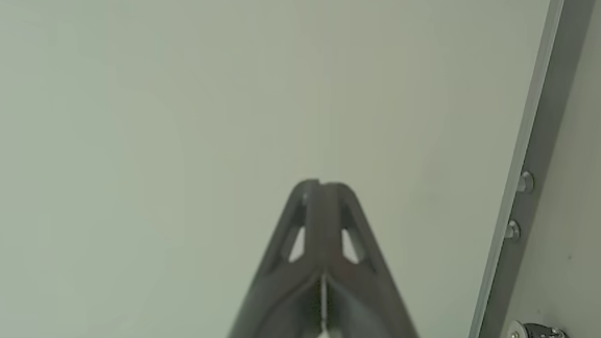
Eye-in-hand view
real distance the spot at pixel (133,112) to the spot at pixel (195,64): 10.3 centimeters
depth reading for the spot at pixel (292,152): 68.5 centimeters
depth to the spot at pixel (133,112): 63.6 centimeters
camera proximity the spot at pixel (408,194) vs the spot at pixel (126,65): the spot at pixel (126,65)
